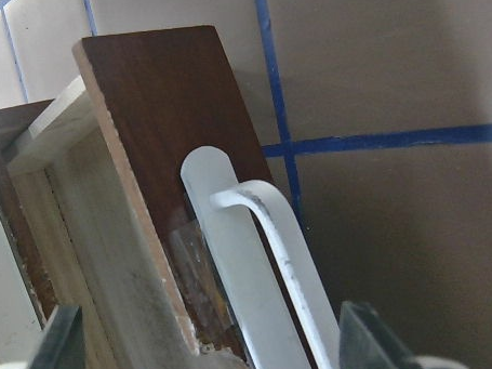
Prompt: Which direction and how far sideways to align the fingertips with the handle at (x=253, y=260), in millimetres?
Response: 22 mm right

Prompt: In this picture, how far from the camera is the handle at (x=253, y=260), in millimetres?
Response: 224 mm

